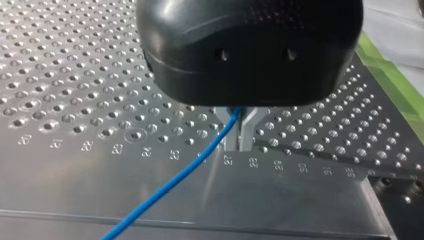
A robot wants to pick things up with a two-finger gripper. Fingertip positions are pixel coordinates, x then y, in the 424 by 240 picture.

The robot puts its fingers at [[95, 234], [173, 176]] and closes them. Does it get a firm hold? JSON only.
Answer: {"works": false, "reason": "slips"}

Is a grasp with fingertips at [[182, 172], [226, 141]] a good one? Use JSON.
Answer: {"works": true}

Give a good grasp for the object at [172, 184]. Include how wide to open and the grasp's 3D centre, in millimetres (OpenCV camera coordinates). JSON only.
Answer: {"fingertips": [[176, 147], [234, 182]], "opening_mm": 46, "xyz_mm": [-7, 23, 201]}

